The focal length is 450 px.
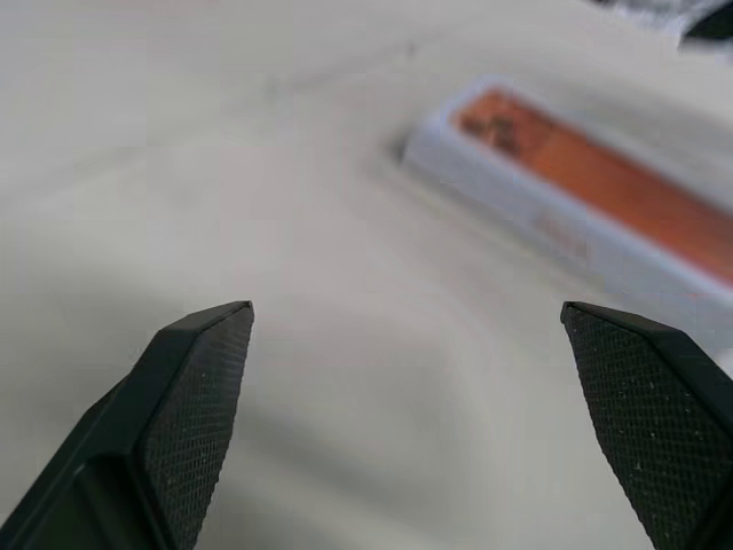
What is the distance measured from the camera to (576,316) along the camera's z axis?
0.098 metres

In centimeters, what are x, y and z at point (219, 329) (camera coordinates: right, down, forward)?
(-2.7, 1.0, 8.3)

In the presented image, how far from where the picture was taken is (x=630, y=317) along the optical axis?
0.085 meters

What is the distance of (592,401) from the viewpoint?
0.295ft

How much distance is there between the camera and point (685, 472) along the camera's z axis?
0.063m

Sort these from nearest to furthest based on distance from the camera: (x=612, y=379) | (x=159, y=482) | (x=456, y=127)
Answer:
(x=159, y=482) → (x=612, y=379) → (x=456, y=127)

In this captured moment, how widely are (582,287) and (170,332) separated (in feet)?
0.683

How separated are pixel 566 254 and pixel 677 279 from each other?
4.9cm

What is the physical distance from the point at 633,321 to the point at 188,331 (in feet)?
0.258

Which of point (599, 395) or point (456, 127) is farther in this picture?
point (456, 127)

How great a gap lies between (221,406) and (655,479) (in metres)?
0.073

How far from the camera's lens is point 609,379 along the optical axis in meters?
0.084

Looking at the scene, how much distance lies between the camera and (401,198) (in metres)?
0.239

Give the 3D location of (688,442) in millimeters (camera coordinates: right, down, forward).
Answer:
(45, 23, 63)

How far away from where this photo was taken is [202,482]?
0.072 meters

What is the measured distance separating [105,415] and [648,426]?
81 mm

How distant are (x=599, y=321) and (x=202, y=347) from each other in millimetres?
74

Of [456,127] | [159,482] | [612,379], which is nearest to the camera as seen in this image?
[159,482]

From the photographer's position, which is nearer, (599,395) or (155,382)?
(155,382)

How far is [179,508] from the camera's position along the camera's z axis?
6.5 centimetres

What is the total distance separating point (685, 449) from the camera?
6.3 centimetres

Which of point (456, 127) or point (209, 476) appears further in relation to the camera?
point (456, 127)

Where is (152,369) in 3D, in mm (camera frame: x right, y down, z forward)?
(-32, 14, 67)
